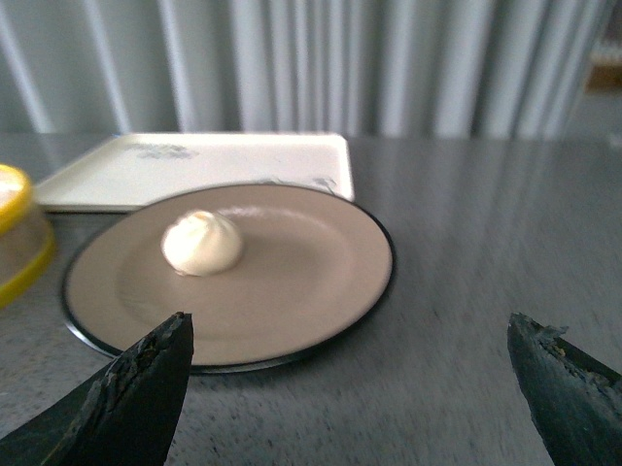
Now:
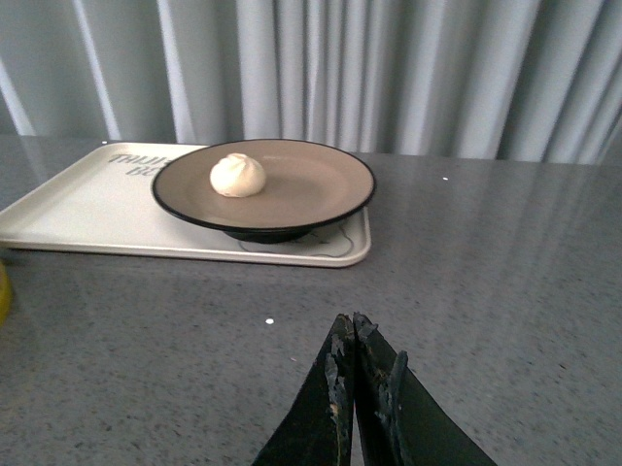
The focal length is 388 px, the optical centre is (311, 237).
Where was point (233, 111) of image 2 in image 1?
[232, 102]
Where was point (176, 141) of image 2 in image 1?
[181, 129]
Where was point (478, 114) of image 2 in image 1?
[450, 95]
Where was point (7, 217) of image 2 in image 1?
[44, 189]
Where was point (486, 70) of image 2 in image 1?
[454, 56]
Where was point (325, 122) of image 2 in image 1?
[314, 109]
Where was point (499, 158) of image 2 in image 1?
[473, 132]
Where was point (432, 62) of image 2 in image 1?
[406, 50]
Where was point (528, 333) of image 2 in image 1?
[481, 254]
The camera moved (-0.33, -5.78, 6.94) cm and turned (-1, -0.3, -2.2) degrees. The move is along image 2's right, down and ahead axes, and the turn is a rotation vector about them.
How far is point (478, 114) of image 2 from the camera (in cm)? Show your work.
Match in image 1: (450, 95)
Lens distortion: small
Corrected for the turn = (450, 95) rotated by (1, 0.3, 2.2) degrees = (459, 93)
Shift in y = 93 - 114 = -21 px
Pixels from centre = 93 - 237 = -144 px
Depth = (focal length · move down - pixels from centre · move ahead) / shift = (388 · (-5.78) - (-144) · 6.94) / (-21) = (-2242.64 - (-999.36)) / (-21) = -1243.28 / (-21) = 59.2 cm
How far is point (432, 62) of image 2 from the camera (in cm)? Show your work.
Match in image 1: (406, 50)
Lens distortion: small
Corrected for the turn = (406, 50) rotated by (1, 0.3, 2.2) degrees = (416, 45)
Shift in y = 45 - 62 = -17 px
Pixels from centre = 45 - 237 = -192 px
Depth = (focal length · move down - pixels from centre · move ahead) / shift = (388 · (-5.78) - (-192) · 6.94) / (-17) = (-2242.64 - (-1332.48)) / (-17) = -910.16 / (-17) = 53.5 cm
